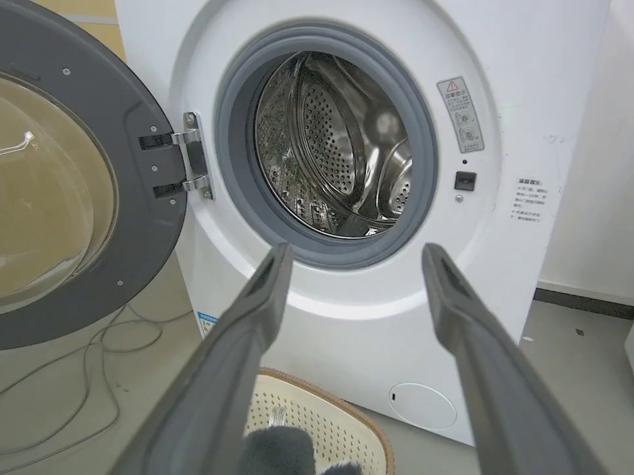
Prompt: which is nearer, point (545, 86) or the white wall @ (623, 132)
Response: Point (545, 86)

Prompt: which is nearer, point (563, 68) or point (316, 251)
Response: Point (563, 68)

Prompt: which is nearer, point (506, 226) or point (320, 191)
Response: Point (506, 226)

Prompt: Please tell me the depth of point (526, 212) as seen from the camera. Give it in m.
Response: 0.326 m

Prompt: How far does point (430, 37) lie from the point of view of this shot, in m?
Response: 0.316 m

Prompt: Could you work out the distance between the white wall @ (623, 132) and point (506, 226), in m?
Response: 0.568 m

